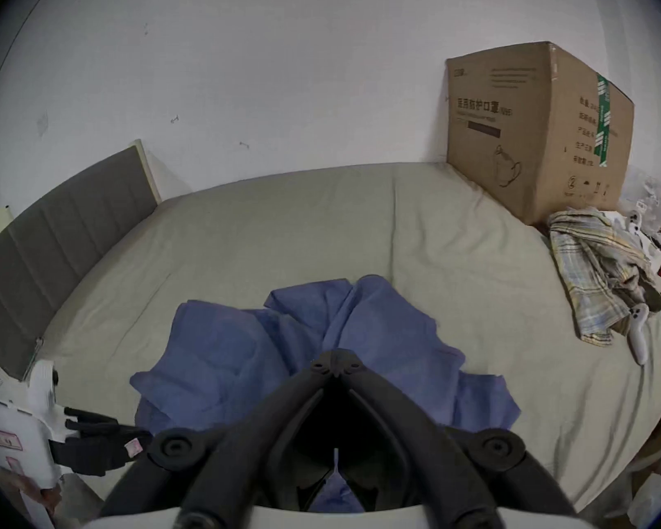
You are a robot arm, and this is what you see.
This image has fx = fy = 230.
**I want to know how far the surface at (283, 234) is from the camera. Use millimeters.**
Roughly 545 millimeters.

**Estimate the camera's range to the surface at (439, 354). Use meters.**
That's 0.248 meters.

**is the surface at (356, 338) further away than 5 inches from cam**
yes

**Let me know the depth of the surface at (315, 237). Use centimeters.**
Estimated at 52.2 centimeters.

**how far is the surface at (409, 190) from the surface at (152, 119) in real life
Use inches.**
Roughly 48.9 inches.

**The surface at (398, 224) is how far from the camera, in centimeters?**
52.3 centimeters, roughly.

